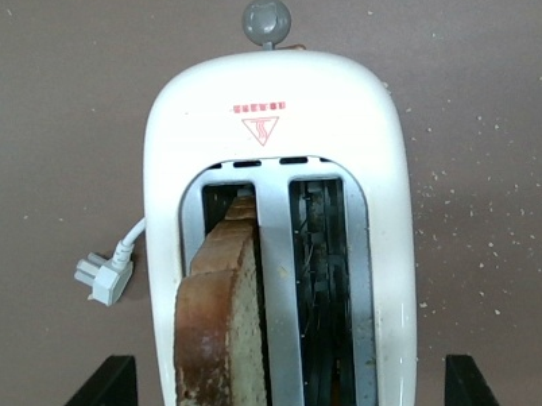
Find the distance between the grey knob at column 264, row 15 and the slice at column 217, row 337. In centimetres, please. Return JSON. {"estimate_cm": 15.3}
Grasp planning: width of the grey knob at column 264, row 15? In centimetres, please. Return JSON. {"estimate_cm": 2.4}
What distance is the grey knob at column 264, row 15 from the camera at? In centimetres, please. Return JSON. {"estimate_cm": 25.5}
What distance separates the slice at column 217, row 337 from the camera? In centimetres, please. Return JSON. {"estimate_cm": 17.9}
